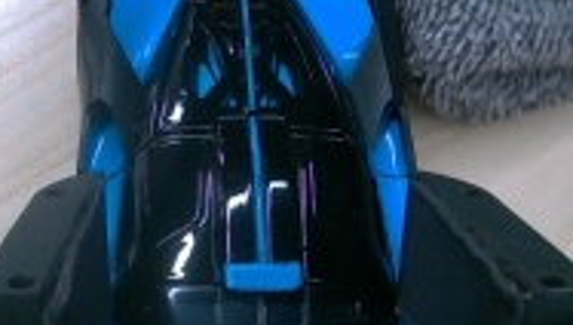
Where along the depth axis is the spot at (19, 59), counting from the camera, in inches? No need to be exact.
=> 6 inches
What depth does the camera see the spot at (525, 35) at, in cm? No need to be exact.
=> 15 centimetres
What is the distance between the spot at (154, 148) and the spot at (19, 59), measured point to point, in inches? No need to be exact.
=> 3 inches
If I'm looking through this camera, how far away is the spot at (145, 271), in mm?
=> 89 millimetres
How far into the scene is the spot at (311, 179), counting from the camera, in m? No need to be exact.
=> 0.10 metres
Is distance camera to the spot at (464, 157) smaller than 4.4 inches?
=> No
